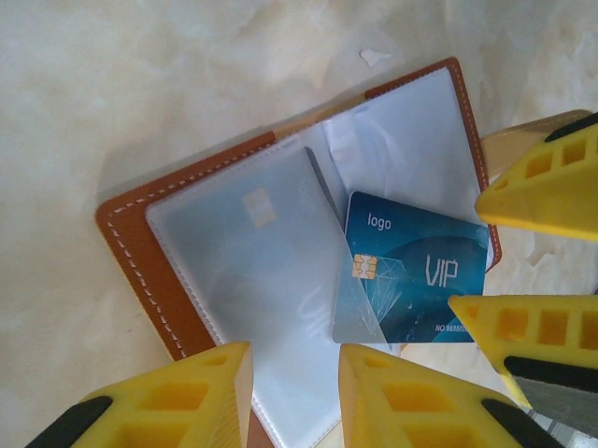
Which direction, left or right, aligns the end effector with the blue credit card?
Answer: right
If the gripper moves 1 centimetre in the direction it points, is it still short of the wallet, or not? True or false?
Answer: true
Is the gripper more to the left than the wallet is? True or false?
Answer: false
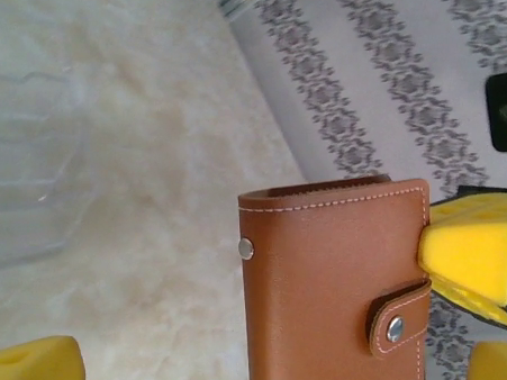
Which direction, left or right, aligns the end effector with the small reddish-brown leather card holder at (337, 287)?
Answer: right
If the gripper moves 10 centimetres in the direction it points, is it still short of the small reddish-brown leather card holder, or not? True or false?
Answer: false
